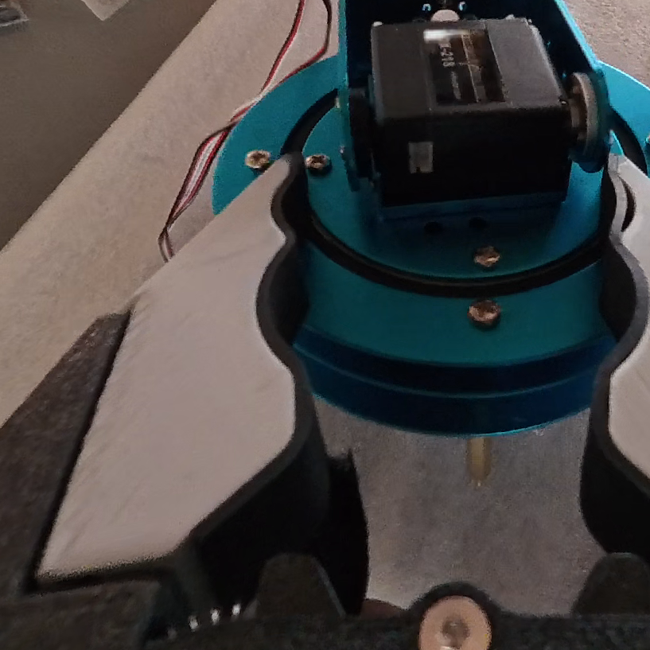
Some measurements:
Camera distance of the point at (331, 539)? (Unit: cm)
That's 18.9 cm.
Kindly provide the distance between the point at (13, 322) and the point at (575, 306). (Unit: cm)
Just about 19.1 cm.
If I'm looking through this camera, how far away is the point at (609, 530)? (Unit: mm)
Looks like 75 mm.
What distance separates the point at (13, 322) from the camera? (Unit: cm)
The depth is 24.1 cm.
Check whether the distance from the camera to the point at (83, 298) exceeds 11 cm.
yes
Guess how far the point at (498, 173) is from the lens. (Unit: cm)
Close to 12.2 cm.
